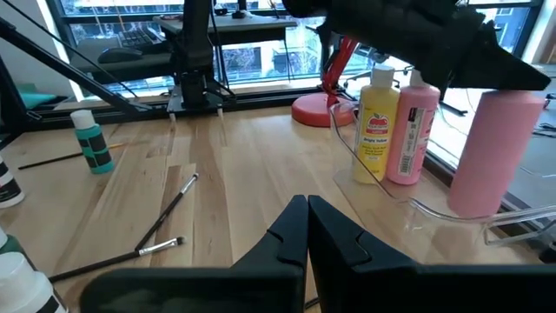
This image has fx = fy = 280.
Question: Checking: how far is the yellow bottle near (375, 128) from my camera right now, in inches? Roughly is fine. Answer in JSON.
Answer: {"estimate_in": 15}

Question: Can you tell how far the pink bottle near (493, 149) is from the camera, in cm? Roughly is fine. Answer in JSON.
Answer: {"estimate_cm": 27}

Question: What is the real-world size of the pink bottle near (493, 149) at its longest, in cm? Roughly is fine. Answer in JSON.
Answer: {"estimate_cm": 14}

